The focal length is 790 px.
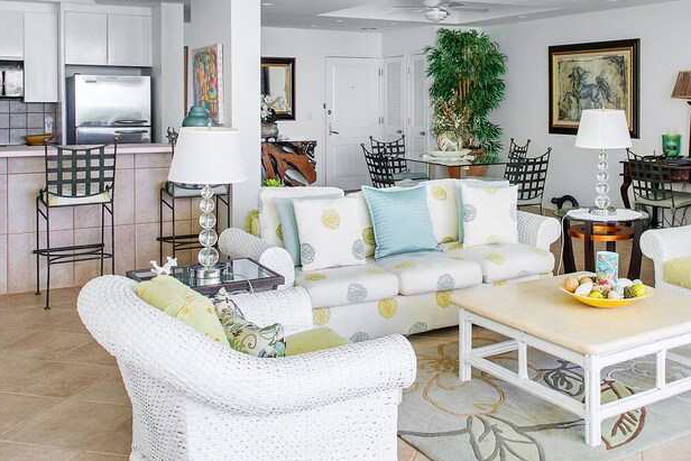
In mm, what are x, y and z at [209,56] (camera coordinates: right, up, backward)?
(-1082, 1388, -6333)

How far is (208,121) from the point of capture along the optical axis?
5457 millimetres

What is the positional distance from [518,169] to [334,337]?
4.60 m

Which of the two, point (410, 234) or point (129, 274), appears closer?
point (129, 274)

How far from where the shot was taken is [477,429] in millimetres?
3280

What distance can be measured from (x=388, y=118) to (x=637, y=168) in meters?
5.11

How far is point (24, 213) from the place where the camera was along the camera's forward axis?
5.71 meters

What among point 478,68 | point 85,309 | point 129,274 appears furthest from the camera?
point 478,68

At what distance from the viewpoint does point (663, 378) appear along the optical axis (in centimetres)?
329

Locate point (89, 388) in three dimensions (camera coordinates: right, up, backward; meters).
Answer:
(-1.20, -0.74, -3.84)

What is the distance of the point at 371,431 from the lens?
8.64ft

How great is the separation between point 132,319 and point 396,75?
9355 mm

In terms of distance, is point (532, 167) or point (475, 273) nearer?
point (475, 273)

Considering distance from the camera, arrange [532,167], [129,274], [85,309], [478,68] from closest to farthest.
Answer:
[85,309], [129,274], [532,167], [478,68]

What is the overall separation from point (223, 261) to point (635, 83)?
17.9ft

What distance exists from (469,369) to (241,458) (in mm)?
1663

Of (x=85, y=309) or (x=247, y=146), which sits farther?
(x=247, y=146)

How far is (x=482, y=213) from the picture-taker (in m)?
5.01

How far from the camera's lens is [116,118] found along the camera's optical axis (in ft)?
26.2

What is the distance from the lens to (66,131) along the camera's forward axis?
8.14 m

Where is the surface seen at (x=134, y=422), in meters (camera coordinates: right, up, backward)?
(-0.77, -0.70, -3.00)

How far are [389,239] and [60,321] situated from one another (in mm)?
2113

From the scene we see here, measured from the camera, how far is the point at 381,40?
449 inches
